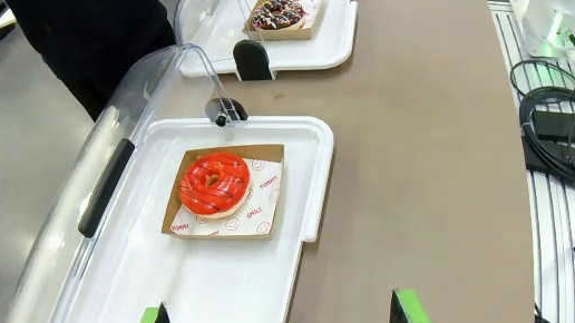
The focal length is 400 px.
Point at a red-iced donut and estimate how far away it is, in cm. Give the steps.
Position in the image: (215, 183)
Edge pixels: (179, 185), (247, 185)
Size in the image = 247 - 179 = 68 px
Actual size ~ 8.7 cm
Depth = focal length * actual size / size in the image = 400 * 8.7 / 68 = 51.2 cm
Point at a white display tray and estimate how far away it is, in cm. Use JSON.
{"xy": [224, 290], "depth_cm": 44.9}
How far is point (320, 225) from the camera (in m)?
0.47
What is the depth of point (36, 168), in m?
2.16
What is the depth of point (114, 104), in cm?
42.6
